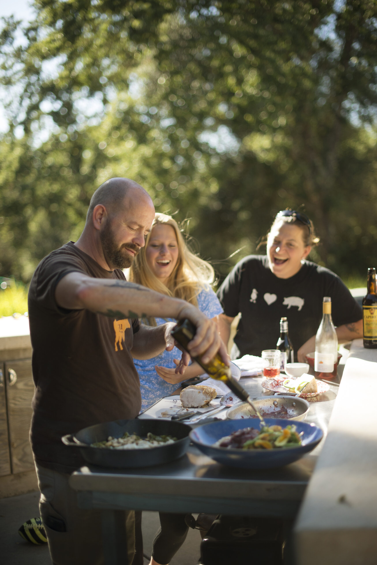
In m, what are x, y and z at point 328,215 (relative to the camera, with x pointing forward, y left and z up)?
(13.54, -4.14, 1.99)

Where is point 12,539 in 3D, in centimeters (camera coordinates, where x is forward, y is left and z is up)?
(307, 118, -172)

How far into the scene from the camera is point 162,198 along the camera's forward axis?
1398 cm

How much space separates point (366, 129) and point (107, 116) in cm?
897

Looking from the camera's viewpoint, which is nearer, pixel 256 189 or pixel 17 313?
pixel 17 313

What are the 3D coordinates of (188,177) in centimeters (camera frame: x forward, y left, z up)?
(1420, -1, 325)

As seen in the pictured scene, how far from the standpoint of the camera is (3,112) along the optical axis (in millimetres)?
10977

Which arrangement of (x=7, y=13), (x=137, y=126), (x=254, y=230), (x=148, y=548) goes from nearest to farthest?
(x=148, y=548) → (x=7, y=13) → (x=137, y=126) → (x=254, y=230)

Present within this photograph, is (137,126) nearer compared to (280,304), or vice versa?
(280,304)

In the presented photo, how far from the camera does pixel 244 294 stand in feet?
11.6

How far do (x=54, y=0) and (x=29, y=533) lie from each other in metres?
7.15

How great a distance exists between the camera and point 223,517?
1.91 metres

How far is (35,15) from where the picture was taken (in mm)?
7266

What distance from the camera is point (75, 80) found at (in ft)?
31.4

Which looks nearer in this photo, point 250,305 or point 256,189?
point 250,305

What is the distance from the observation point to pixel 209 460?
141 centimetres

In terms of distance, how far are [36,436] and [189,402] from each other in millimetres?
636

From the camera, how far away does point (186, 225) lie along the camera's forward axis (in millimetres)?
3795

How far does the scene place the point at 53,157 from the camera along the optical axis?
14.6 metres

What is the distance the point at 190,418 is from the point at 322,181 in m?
12.0

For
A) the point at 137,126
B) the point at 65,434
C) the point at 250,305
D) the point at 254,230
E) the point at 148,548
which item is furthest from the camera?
the point at 254,230

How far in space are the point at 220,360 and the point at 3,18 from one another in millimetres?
8210

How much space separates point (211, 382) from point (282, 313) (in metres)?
1.34
